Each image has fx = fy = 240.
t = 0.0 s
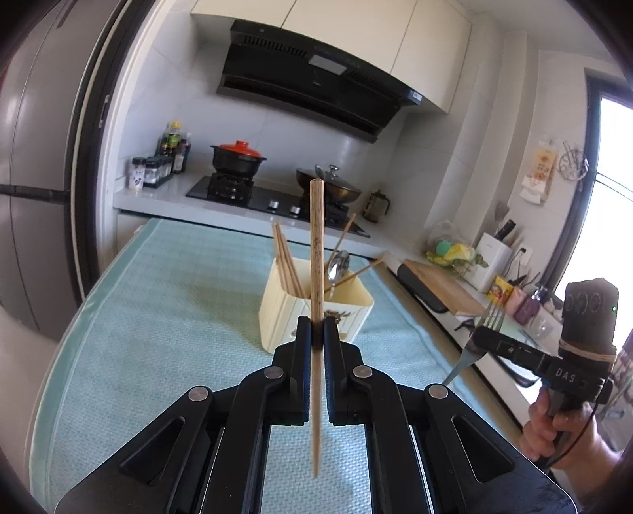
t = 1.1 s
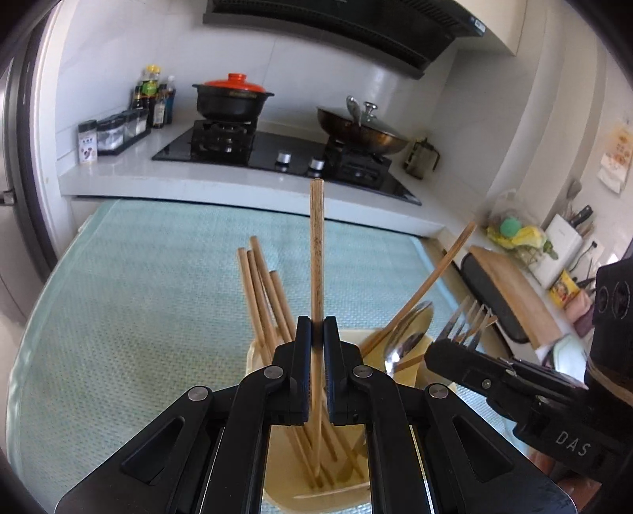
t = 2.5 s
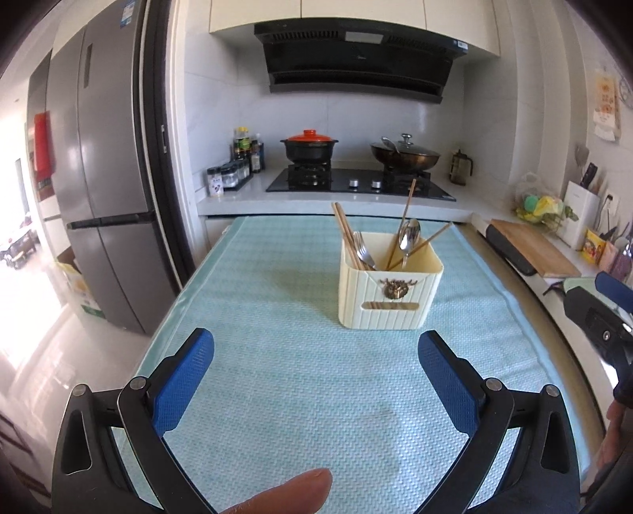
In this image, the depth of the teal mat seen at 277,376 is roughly 33 cm.
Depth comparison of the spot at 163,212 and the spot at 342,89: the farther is the spot at 342,89.
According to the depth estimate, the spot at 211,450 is 22 cm from the camera.
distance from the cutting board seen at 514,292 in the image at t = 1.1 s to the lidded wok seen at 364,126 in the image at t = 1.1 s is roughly 56 cm
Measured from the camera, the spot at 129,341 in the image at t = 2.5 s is 118 cm away.
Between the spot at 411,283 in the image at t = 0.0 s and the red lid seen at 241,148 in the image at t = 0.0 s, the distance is 82 cm.
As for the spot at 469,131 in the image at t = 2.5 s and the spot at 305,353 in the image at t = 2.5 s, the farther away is the spot at 469,131 in the image at t = 2.5 s.
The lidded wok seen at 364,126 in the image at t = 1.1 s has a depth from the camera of 57 cm.
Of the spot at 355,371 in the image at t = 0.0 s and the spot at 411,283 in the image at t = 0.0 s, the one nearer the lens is the spot at 355,371 in the image at t = 0.0 s.
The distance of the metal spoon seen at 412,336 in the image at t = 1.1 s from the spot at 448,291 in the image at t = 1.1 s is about 38 cm.
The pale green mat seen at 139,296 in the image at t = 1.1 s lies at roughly 27 cm from the camera.
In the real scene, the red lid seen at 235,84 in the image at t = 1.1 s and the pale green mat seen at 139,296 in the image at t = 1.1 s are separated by 58 cm, point to point.
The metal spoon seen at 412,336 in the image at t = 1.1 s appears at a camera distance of 17 cm.
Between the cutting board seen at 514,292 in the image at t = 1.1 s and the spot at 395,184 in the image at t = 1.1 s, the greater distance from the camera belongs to the spot at 395,184 in the image at t = 1.1 s.
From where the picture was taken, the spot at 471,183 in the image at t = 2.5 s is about 104 cm away.
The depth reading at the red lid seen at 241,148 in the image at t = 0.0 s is 88 cm.
